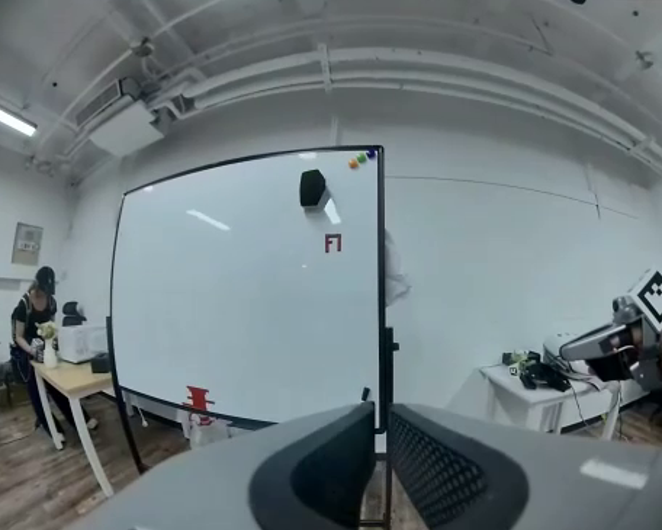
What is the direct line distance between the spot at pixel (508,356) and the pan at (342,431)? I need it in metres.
not in view

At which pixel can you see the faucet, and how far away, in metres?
not found

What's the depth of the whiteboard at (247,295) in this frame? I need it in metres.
0.68

